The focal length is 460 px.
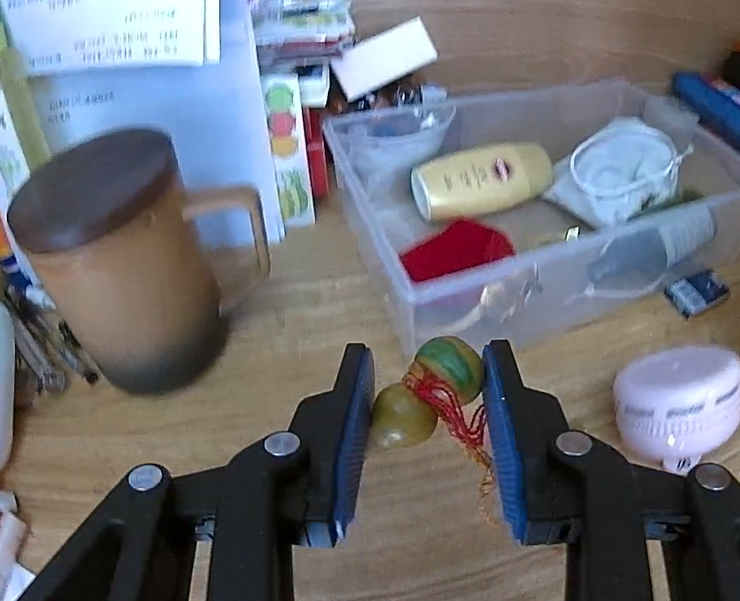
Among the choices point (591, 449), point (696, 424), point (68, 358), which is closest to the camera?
point (591, 449)

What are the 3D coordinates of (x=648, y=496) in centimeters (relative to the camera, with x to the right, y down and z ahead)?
(4.6, 3.6, 6.4)

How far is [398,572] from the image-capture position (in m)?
0.17

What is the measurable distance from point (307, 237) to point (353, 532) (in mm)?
200

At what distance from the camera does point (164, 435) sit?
0.712 ft

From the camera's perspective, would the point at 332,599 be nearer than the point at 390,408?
No

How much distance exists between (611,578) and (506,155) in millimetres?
304

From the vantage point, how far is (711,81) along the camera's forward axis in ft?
1.15

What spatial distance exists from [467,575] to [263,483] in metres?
0.14

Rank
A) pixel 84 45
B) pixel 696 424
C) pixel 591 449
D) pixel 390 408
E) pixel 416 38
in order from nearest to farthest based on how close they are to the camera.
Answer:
1. pixel 591 449
2. pixel 390 408
3. pixel 696 424
4. pixel 84 45
5. pixel 416 38

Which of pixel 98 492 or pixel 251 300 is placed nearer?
pixel 98 492

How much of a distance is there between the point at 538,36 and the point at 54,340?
1.528ft

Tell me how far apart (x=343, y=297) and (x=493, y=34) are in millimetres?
274

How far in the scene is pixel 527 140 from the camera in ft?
1.06

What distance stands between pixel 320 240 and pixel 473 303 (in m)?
0.15

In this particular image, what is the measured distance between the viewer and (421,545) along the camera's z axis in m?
0.18

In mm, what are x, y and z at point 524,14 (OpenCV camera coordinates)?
(134, -254, 339)

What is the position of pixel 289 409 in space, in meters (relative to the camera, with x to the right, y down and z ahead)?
(-0.041, 0.055, 0.228)

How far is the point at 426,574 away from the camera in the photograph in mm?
167

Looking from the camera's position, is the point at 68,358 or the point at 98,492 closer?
the point at 98,492

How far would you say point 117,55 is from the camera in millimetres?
180

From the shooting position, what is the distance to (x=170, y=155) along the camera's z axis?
181mm

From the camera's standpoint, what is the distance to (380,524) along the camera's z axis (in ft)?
0.60
